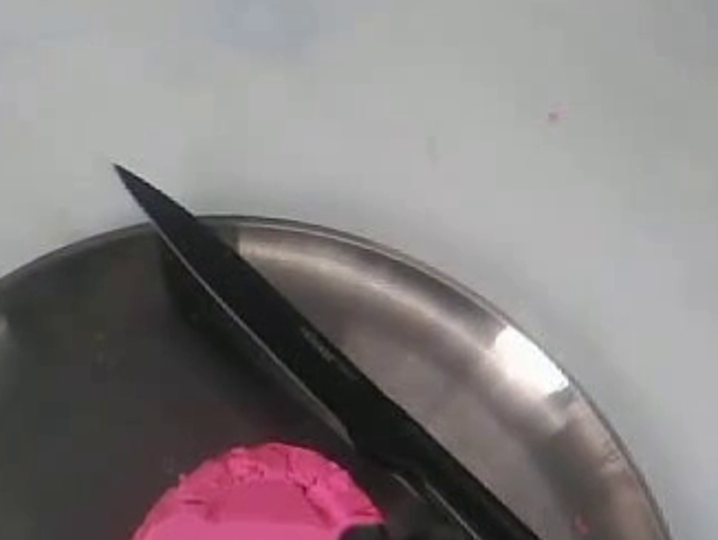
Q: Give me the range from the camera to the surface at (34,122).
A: That's 38.0 centimeters.
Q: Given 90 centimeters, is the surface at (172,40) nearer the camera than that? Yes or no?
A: Yes
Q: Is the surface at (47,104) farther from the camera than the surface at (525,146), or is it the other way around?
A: The surface at (525,146) is deeper.
